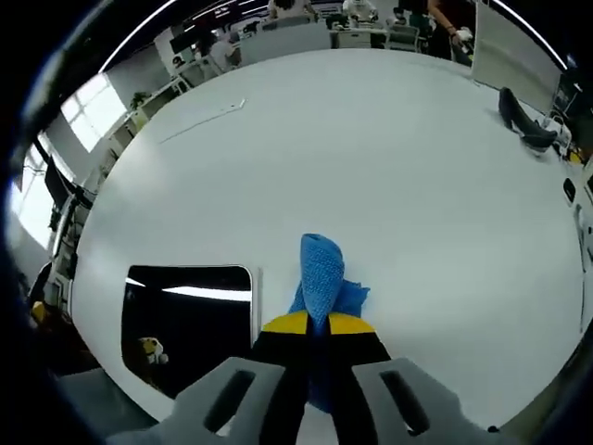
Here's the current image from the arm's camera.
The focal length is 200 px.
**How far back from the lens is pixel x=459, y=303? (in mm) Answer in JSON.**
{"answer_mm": 120}

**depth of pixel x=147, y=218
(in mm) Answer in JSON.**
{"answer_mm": 245}

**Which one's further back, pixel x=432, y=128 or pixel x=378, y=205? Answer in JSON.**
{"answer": "pixel x=432, y=128"}

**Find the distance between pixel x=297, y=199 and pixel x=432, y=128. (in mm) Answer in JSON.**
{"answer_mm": 242}

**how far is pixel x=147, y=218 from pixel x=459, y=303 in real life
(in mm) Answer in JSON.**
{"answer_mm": 424}

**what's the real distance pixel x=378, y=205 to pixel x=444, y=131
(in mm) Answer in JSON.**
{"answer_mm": 201}

